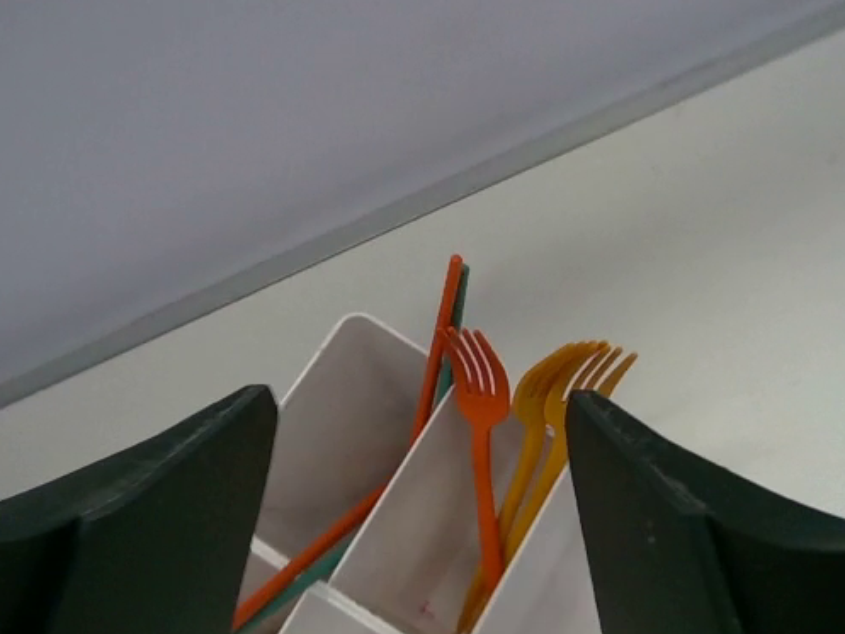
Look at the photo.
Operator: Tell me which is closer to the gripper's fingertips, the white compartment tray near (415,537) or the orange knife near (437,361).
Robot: orange knife
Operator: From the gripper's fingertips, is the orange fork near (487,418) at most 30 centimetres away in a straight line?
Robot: Yes.
